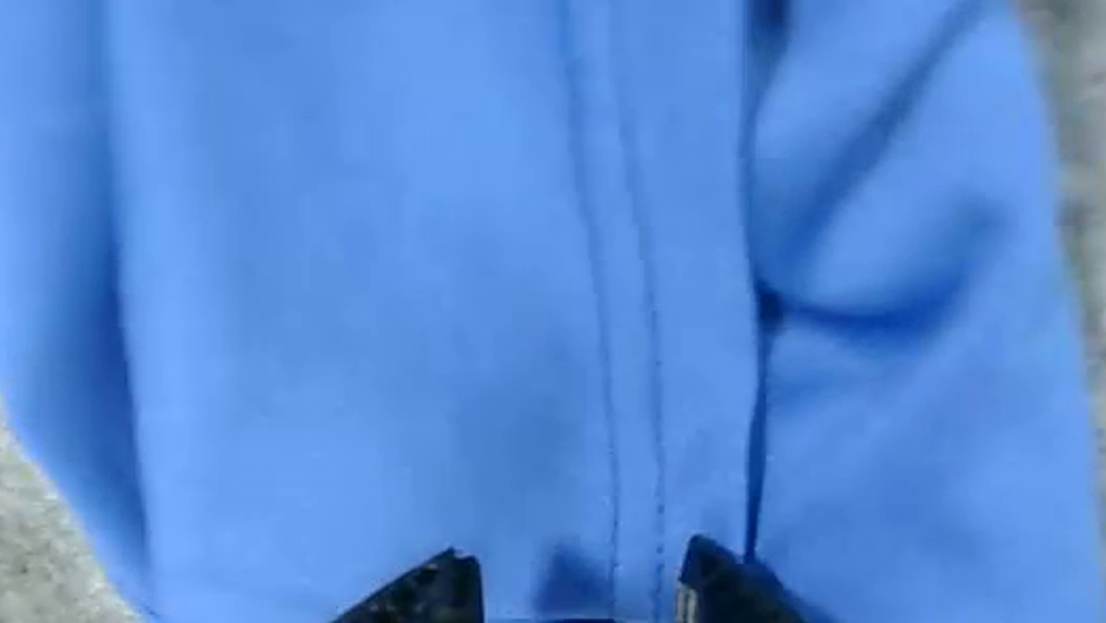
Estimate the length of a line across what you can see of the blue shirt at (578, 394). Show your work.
Actual size: about 14.0 cm
Endpoints: (3, 394), (1085, 394)
Size in the image = 1085 - 3 = 1082 px
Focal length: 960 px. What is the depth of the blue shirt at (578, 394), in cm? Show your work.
Depth = focal length * actual size / size in the image = 960 * 14.0 / 1082 = 12.4 cm
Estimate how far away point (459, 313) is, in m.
0.122
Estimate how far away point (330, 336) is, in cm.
12.9
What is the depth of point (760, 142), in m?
0.096
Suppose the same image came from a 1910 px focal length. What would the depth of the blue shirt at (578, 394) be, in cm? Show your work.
Depth = focal length * actual size / size in the image = 1910 * 14.0 / 1082 = 24.7 cm
